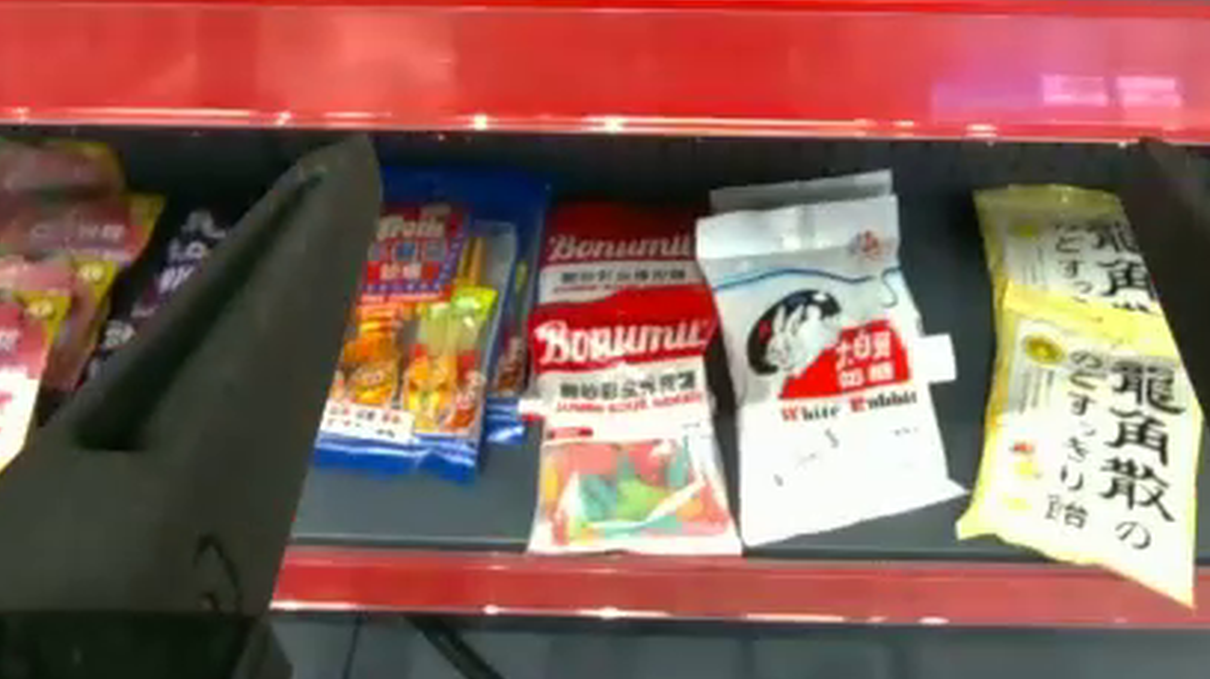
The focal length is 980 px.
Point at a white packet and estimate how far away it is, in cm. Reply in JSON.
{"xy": [843, 452], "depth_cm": 59.7}
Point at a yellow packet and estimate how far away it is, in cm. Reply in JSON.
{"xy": [1095, 413], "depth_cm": 61.3}
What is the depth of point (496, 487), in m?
0.603
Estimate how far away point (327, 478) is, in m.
0.611
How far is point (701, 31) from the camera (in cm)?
27.0
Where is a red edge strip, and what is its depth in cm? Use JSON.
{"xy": [336, 576], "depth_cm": 59.0}
